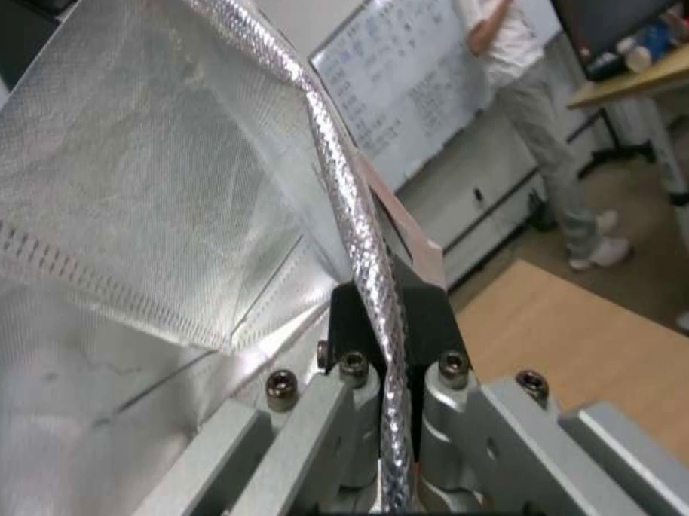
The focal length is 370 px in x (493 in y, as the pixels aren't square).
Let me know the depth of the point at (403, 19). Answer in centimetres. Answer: 235.4 cm.
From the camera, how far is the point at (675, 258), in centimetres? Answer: 159.3 cm.
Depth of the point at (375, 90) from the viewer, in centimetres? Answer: 240.8 cm.
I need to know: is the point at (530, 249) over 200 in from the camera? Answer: No.
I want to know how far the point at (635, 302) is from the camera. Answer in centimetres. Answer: 156.0 cm.
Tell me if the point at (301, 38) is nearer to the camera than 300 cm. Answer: Yes.
